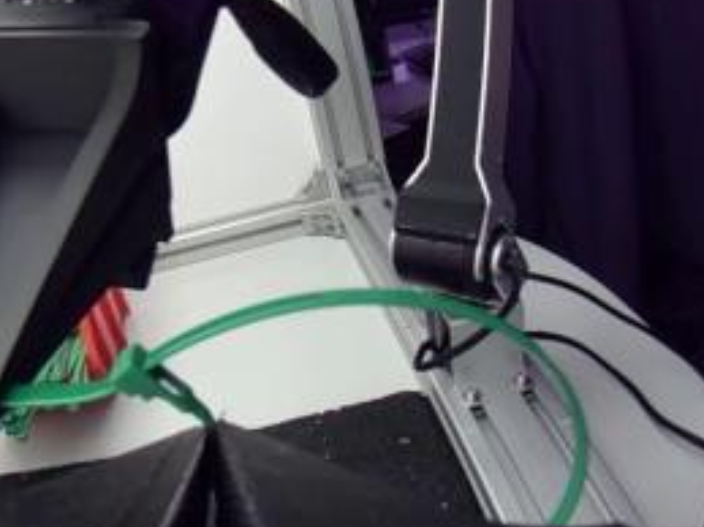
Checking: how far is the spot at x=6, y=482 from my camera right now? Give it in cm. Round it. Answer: About 43 centimetres.
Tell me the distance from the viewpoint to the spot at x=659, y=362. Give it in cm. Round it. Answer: Somewhere near 47 centimetres.
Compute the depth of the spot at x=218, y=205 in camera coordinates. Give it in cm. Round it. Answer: Looks like 80 centimetres.
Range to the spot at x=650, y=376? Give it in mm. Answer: Somewhere near 458 millimetres.
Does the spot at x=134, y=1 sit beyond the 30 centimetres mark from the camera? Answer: Nope
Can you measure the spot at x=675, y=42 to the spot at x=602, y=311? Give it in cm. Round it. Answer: 54 centimetres or so.
